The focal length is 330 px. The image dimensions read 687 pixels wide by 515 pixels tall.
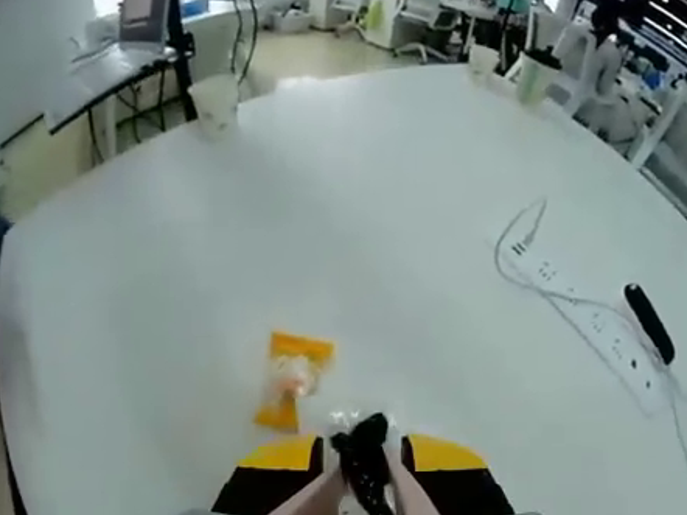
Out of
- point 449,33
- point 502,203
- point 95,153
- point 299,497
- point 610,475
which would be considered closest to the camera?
point 299,497

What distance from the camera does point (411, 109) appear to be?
530 millimetres

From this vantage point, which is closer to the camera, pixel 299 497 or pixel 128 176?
pixel 299 497

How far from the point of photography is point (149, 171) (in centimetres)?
39.8

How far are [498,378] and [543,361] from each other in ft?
0.180

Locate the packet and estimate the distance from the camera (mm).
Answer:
(291,375), 225 mm

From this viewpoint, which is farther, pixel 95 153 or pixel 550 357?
pixel 95 153

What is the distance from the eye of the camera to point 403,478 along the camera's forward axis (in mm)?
70

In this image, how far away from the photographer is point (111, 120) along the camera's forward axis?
1.376 meters

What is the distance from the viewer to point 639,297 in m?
0.285

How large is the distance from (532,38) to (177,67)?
1.772 meters

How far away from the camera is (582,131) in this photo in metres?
0.612

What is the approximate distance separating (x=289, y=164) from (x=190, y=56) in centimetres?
45.6

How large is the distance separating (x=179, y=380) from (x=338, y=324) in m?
0.142

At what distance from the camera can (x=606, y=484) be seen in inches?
6.68

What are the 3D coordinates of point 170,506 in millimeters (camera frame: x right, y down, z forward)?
(-133, 178, 166)

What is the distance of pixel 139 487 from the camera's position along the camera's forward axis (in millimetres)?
170

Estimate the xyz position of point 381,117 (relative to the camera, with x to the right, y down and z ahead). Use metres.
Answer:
(0.059, -0.229, 0.501)
